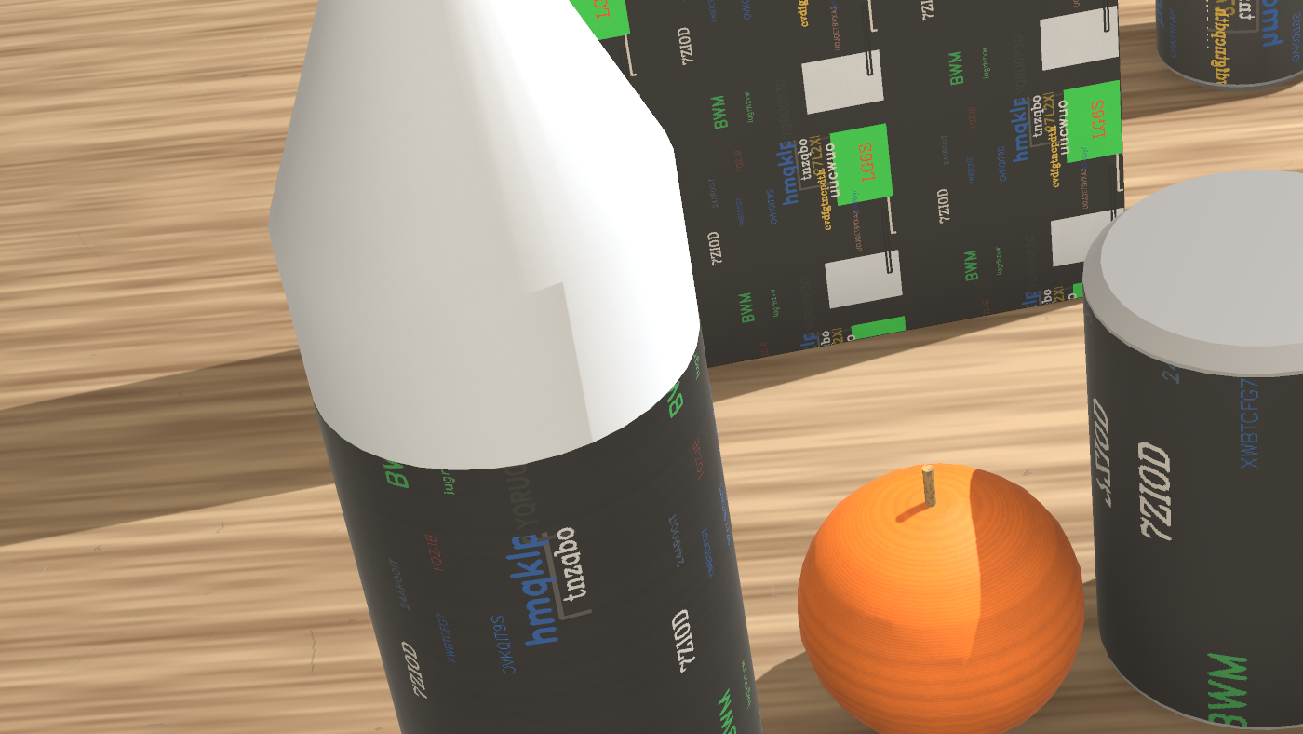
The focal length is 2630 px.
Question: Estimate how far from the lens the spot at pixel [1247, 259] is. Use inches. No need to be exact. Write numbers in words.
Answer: Twenty-two inches.

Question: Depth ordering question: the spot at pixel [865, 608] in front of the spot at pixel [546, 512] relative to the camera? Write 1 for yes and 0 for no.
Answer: 0

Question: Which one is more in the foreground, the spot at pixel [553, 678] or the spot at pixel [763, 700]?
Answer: The spot at pixel [553, 678].

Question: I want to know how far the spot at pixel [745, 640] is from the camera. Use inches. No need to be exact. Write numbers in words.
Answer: Twenty-two inches.

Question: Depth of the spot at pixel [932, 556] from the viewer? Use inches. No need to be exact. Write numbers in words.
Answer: Twenty-three inches.

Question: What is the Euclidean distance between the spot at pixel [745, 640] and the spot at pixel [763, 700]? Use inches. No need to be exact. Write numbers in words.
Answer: Four inches.

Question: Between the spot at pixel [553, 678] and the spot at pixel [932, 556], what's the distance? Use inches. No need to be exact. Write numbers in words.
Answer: Four inches.

